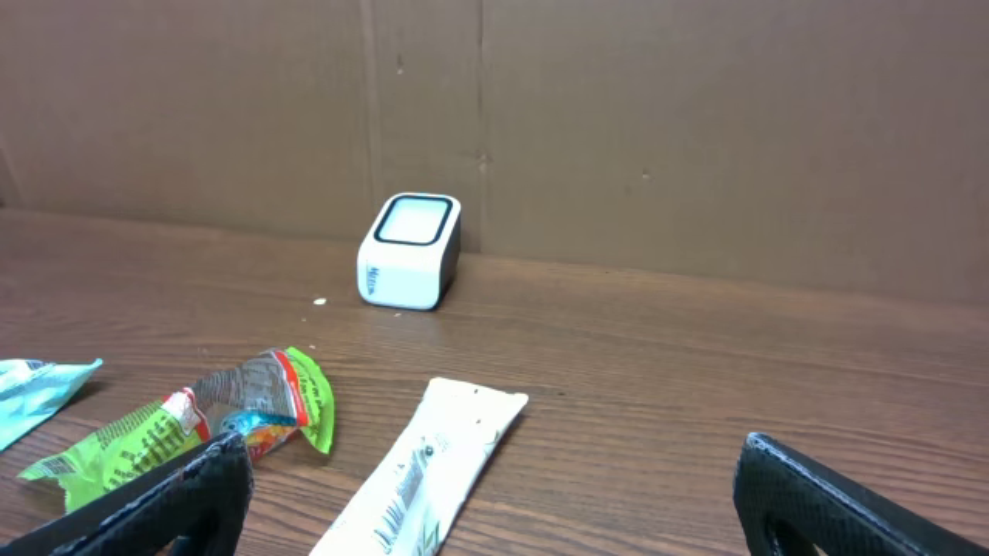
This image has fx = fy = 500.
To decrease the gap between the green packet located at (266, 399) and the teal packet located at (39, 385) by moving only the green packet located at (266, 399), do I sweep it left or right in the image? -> left
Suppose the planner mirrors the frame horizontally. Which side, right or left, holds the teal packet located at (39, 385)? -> right
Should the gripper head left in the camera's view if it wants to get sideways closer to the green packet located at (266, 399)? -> yes
